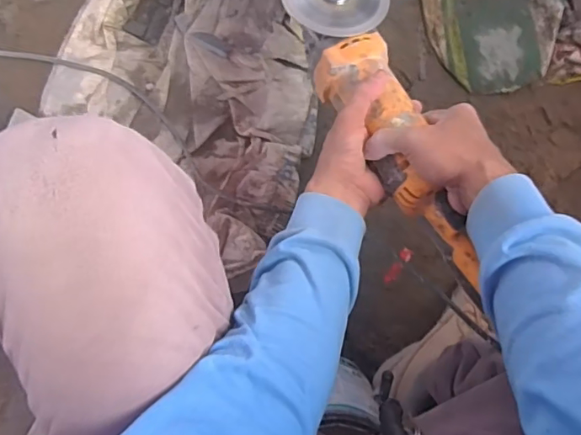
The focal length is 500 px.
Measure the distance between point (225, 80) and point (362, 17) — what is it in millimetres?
285

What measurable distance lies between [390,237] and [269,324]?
15.02 inches

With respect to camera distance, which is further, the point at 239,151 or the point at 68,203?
the point at 239,151

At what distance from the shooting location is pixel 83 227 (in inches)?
10.11

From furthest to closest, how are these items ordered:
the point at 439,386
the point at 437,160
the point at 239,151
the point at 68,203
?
the point at 239,151 > the point at 439,386 > the point at 437,160 > the point at 68,203

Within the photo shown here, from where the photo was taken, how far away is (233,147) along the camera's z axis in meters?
0.741

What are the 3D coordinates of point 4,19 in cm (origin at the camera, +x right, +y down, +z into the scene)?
(-44.0, -30.2, 76.2)

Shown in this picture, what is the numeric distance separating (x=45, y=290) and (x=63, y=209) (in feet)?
0.150

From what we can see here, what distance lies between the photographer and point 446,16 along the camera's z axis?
0.733m

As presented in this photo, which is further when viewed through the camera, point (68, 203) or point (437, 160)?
point (437, 160)

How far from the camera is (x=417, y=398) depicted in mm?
583

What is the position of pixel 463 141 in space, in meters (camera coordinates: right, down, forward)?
(0.140, -0.061, 0.422)

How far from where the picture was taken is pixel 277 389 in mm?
339

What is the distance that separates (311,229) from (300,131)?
328 mm

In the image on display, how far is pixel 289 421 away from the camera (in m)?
0.337

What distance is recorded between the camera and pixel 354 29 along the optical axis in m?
0.502

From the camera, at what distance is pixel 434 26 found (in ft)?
2.400

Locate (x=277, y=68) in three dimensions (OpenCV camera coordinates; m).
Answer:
(-0.021, -0.209, 0.719)

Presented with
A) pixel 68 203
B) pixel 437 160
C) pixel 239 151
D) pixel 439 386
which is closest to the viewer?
pixel 68 203

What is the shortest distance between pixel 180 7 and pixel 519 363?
0.657 meters

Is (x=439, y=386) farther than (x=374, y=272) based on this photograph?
No

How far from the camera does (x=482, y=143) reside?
1.388 ft

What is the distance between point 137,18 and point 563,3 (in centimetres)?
59.5
